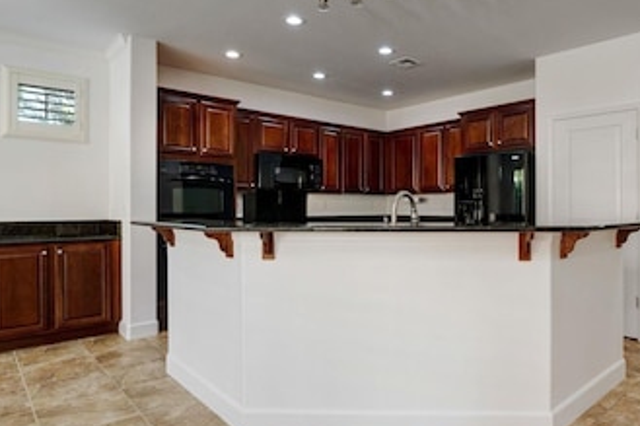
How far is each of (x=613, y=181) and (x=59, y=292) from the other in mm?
4886

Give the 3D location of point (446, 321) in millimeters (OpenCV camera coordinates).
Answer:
(655, 547, 2207)

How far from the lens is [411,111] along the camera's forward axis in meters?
6.52

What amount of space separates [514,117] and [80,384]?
4.55 metres

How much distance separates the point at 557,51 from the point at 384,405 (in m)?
3.58

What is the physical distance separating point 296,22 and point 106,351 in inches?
120

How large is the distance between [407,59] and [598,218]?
92.2 inches

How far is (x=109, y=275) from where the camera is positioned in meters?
4.38

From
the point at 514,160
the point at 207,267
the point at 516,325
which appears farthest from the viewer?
the point at 514,160

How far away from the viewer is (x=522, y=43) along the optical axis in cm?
384

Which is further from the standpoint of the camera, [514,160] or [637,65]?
[514,160]

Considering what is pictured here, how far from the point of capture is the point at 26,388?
3.20 metres

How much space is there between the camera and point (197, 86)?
525cm

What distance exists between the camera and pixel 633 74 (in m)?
3.52

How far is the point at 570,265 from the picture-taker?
225 cm

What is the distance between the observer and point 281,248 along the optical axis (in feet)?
7.77

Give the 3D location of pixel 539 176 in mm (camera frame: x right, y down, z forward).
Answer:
(2201, -367, 4223)

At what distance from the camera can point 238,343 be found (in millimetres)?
2470

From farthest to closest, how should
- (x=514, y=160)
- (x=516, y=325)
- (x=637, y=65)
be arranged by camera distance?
1. (x=514, y=160)
2. (x=637, y=65)
3. (x=516, y=325)

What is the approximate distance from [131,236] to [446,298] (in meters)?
3.01

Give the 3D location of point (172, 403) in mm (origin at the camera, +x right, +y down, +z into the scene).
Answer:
(-842, 1133, 2818)

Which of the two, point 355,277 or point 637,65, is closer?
point 355,277

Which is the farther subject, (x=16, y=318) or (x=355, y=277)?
(x=16, y=318)
